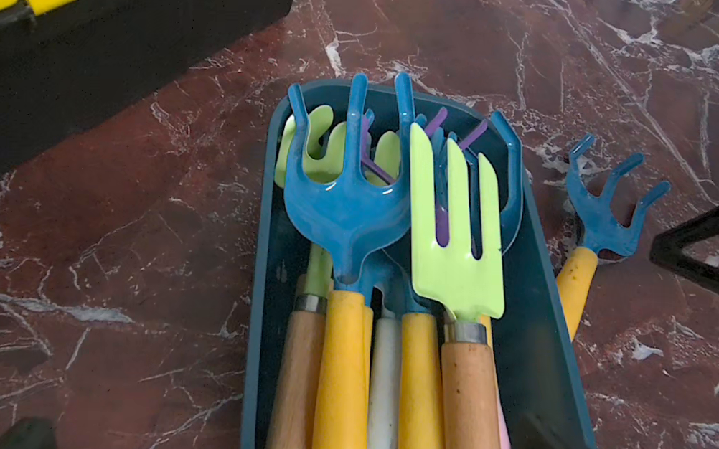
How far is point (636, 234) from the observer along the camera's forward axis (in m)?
0.416

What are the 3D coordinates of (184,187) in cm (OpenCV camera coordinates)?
(-11.9, -2.3, 30.9)

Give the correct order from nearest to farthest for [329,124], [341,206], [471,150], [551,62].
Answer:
[341,206], [329,124], [471,150], [551,62]

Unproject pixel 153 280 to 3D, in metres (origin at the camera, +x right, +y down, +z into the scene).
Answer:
(-0.125, 0.031, 0.278)

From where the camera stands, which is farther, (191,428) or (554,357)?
(554,357)

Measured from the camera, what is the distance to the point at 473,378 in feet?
0.812

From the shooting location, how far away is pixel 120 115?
12.37 inches

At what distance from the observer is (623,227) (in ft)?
1.347

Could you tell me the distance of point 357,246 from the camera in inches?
9.90

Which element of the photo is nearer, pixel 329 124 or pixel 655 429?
pixel 329 124

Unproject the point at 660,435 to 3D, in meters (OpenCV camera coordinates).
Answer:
(0.182, 0.119, 0.353)

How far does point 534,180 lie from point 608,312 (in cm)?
10.3

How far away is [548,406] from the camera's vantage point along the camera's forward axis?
280 millimetres

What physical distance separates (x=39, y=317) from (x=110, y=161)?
0.102 meters

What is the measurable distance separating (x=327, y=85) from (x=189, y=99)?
0.377ft

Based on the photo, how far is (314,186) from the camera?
0.853 feet

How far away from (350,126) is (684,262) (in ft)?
0.596

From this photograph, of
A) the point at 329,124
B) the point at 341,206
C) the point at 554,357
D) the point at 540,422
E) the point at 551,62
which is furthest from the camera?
the point at 551,62

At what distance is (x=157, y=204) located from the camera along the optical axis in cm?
29.8

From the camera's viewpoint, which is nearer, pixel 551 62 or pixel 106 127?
pixel 106 127

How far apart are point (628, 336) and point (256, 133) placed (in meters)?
0.292

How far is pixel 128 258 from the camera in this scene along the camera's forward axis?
0.912 ft

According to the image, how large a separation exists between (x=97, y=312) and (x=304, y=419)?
12.9cm
